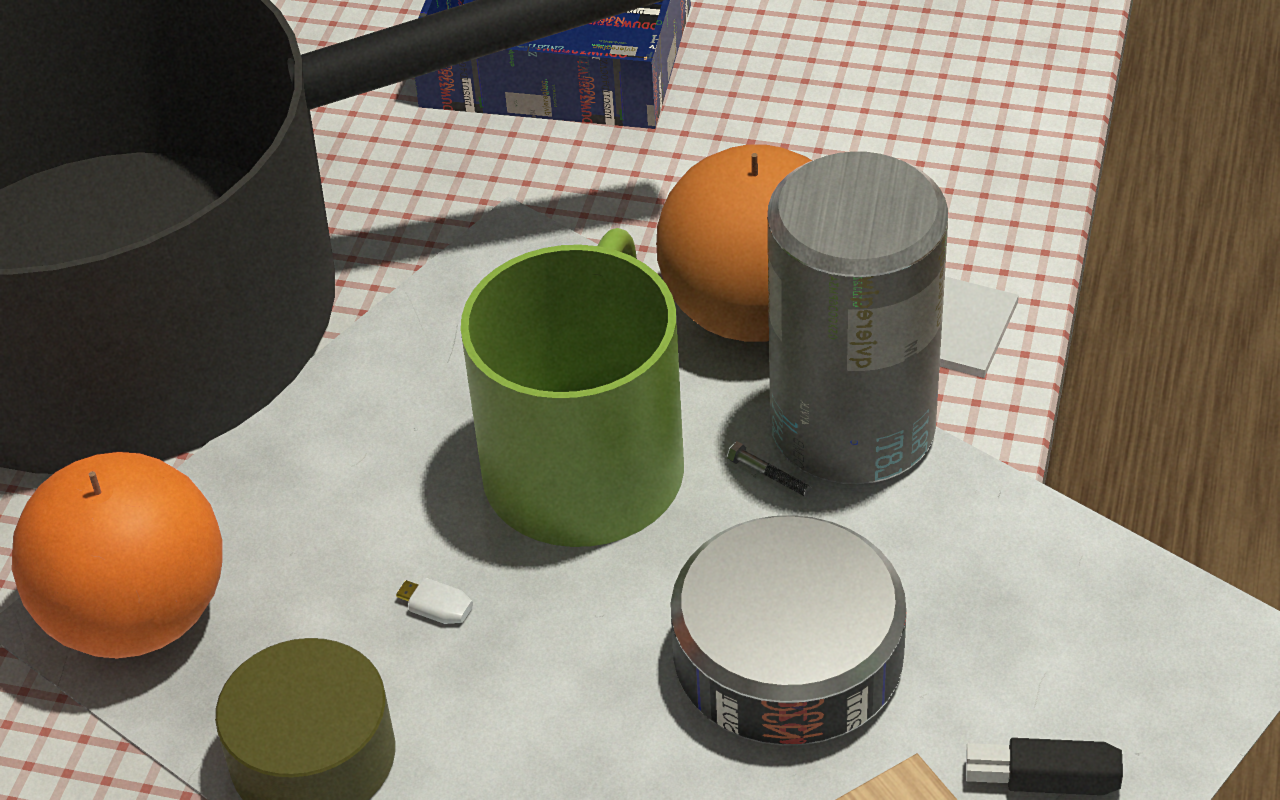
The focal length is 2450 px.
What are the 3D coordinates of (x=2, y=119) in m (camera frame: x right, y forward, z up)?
(-0.281, 1.082, 0.124)

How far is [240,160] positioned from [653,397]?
286 mm

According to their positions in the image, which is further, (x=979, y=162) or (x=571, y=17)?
(x=979, y=162)

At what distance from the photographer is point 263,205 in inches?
37.28

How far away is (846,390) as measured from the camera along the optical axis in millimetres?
921

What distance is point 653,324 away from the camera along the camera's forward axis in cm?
94.7

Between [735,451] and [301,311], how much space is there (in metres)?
0.189

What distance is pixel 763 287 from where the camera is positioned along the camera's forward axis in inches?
38.21

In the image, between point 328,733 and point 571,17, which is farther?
point 571,17

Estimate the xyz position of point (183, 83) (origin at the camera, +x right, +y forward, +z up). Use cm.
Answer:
(-20.1, 108.1, 13.9)

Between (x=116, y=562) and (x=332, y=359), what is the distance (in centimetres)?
17.8

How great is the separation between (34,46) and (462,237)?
0.203 meters

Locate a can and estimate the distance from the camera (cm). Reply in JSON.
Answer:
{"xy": [788, 629], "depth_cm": 87.4}

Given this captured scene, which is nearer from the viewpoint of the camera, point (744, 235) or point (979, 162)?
point (744, 235)

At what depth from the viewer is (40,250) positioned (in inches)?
42.28

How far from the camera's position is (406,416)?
1001mm

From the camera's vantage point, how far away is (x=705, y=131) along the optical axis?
111.5cm

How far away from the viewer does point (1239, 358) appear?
2054 millimetres
